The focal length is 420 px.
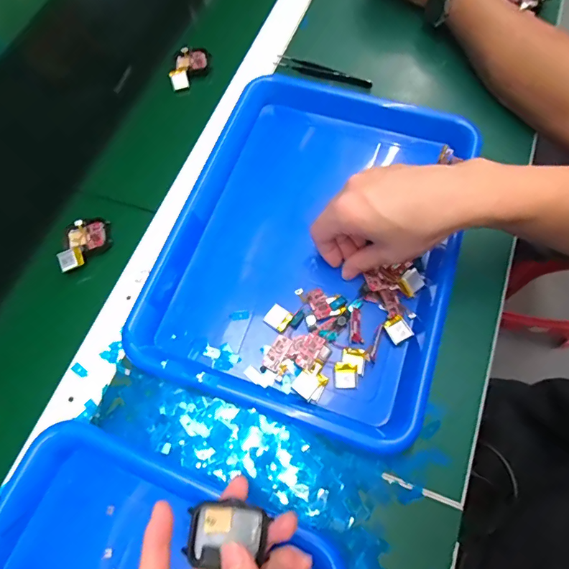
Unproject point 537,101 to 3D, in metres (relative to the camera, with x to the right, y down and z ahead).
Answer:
(0.251, -0.182, 0.416)

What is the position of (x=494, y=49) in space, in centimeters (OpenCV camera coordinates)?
(22.2, -24.8, 44.2)

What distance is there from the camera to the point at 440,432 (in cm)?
33.6

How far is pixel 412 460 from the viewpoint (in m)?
0.330

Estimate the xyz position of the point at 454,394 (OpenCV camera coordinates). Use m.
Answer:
(0.142, 0.092, 0.349)

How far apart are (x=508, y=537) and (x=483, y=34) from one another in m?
0.489

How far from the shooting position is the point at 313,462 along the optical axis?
0.331 meters

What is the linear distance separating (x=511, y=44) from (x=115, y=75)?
96.6 centimetres

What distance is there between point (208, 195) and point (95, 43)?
874mm

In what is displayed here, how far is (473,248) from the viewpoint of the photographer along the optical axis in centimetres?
38.4

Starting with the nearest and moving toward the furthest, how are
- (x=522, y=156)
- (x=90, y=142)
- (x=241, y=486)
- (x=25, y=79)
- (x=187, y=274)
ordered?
(x=241, y=486), (x=187, y=274), (x=522, y=156), (x=25, y=79), (x=90, y=142)

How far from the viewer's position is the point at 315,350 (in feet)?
1.148

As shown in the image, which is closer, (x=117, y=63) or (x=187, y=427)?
(x=187, y=427)

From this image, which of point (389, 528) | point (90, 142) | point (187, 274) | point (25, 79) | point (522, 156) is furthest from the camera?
point (90, 142)

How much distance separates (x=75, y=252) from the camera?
1.300ft

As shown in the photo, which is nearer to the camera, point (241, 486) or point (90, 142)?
point (241, 486)

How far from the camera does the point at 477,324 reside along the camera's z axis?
375 mm

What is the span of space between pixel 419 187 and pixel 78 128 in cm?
98.8

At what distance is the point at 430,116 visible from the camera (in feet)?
1.386

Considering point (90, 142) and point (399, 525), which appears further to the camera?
point (90, 142)

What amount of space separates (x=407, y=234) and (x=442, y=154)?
0.144 meters

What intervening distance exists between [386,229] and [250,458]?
207 mm

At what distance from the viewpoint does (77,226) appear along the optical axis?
16.22 inches
